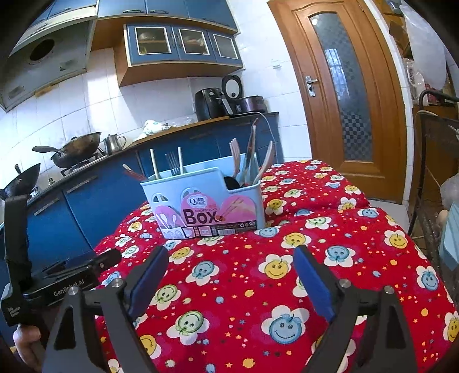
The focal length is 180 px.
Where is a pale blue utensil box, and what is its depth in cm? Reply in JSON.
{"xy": [203, 178], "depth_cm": 23.6}
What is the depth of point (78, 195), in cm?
51.3
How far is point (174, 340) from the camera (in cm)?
11.6
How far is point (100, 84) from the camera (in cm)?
79.6
